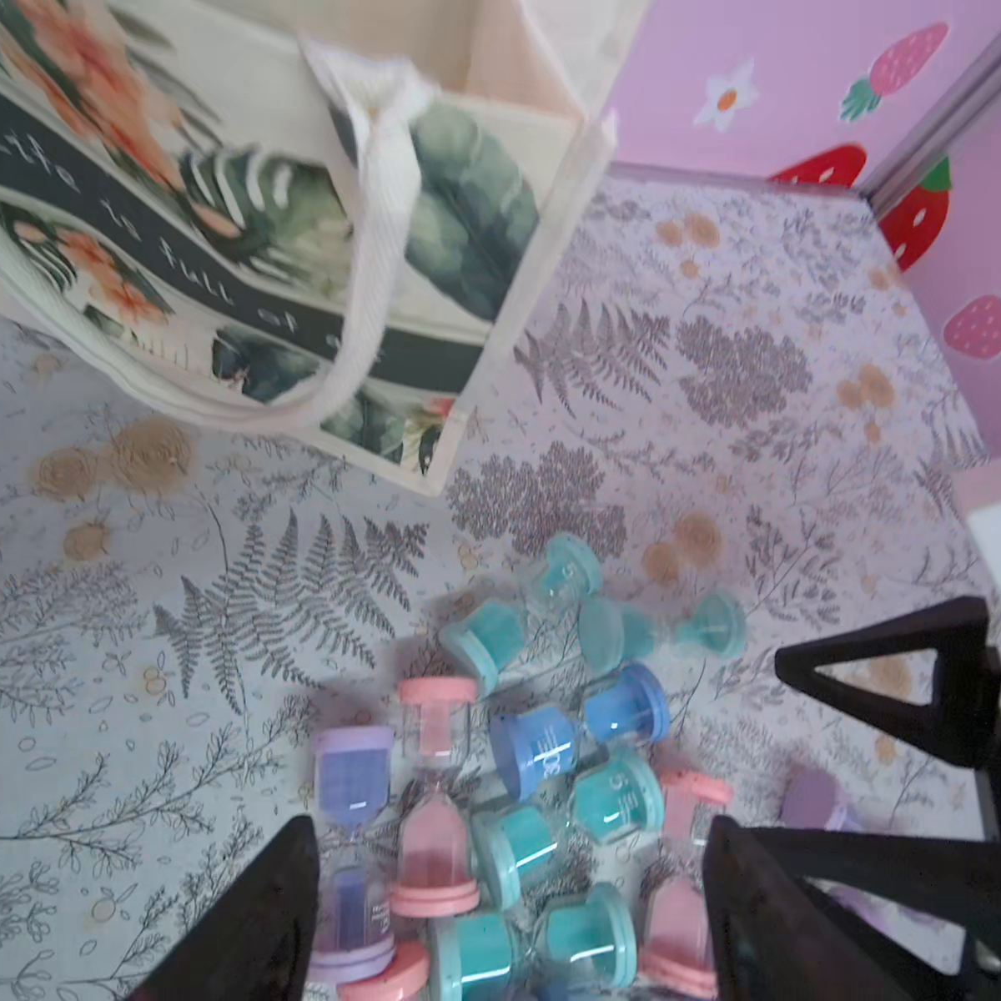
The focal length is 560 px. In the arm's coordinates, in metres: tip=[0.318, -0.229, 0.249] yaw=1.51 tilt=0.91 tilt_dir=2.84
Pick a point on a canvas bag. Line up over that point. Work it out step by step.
Canvas bag: pixel (273, 196)
Going straight down, the gripper lands at: (390, 797)
Error right in the image ≈ -0.068 m
Error up in the image ≈ 0.168 m
Image right, in the arm's axes = (cos(yaw), sin(yaw)) = (cos(1.51), sin(1.51)) = (0.061, 0.998)
Image up, in the arm's axes = (-sin(yaw), cos(yaw)) = (-0.998, 0.061)
Move = error right × image right + error up × image up = -0.068 × (0.061, 0.998) + 0.168 × (-0.998, 0.061) = (-0.172, -0.058) m
New position = tip + move = (0.318, -0.229) + (-0.172, -0.058) = (0.146, -0.287) m
Distance to move = √((-0.172)² + (-0.058)²) = 0.182 m
Lined up before moving (within 0.02 m)? 0.182 ≥ 0.02, so no
